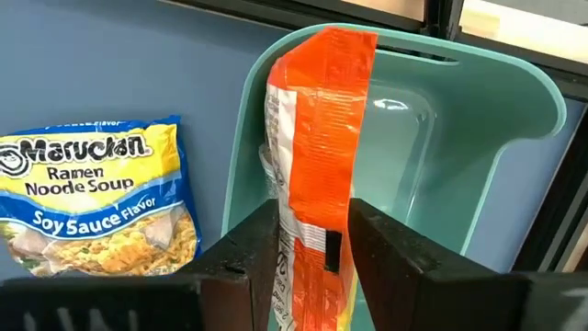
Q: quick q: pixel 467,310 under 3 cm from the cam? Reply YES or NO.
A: NO
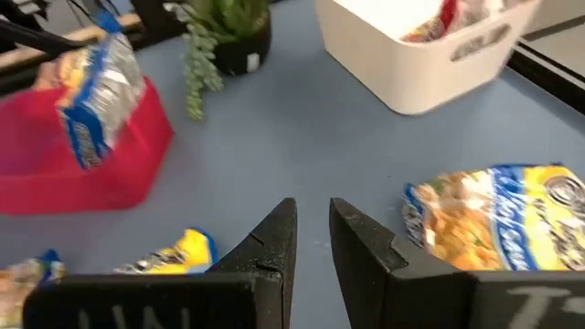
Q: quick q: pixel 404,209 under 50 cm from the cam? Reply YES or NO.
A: YES
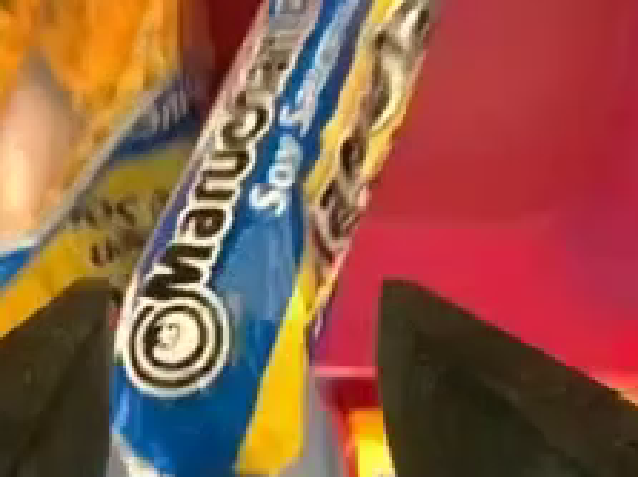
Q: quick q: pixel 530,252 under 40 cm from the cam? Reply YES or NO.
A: YES
